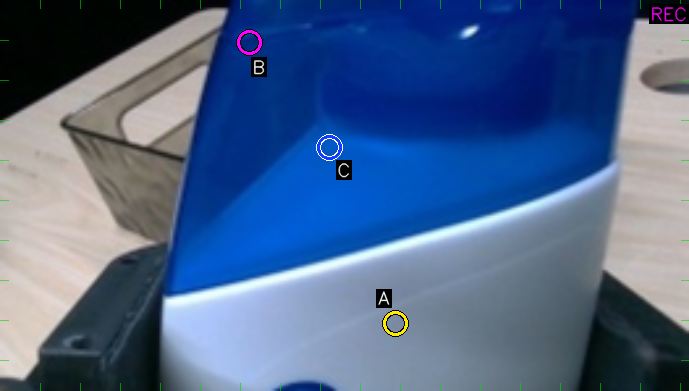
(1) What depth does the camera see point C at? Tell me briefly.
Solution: Close to 0.067 m.
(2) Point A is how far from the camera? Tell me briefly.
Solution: About 0.067 m.
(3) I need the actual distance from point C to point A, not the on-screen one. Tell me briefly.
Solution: The distance is about 0.021 m.
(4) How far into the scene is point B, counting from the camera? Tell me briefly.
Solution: That's 0.066 m.
